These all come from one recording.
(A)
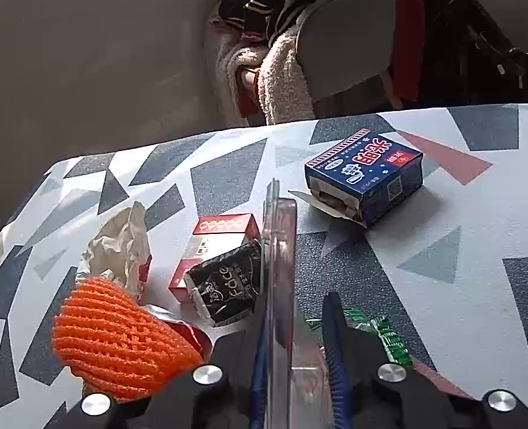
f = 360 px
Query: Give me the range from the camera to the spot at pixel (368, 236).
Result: 30cm
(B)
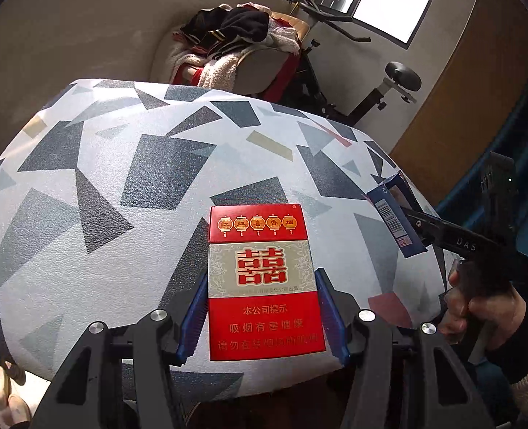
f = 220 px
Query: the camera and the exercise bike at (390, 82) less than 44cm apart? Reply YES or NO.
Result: NO
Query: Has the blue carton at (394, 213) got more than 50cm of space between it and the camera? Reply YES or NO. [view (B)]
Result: NO
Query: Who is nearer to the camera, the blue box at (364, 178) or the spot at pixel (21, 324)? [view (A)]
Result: the blue box at (364, 178)
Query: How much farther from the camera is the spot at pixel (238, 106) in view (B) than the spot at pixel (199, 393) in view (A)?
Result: 39cm
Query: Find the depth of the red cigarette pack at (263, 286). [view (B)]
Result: 10cm
